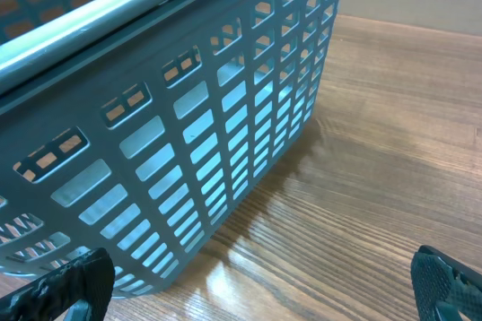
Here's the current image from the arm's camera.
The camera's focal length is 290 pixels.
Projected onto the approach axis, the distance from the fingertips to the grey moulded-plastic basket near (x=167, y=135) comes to 9 cm.
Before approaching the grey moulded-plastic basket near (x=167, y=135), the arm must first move 6 cm to the left and 1 cm up.
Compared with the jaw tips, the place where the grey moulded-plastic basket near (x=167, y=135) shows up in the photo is higher.
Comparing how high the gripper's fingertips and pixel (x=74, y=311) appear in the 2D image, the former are higher.
